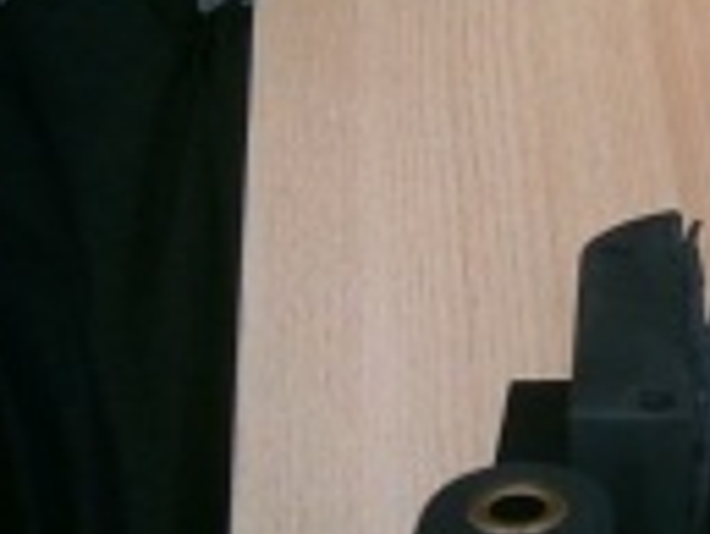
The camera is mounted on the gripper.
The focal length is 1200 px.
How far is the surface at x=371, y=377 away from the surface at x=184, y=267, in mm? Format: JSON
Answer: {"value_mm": 104}
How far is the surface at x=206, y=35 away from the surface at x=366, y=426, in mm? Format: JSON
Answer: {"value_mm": 169}
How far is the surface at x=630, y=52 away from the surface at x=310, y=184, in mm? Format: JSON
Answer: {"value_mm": 70}
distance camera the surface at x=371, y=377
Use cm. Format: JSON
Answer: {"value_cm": 21.9}
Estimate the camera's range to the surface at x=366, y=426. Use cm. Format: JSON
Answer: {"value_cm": 21.5}
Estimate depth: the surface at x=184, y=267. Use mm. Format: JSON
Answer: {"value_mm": 312}
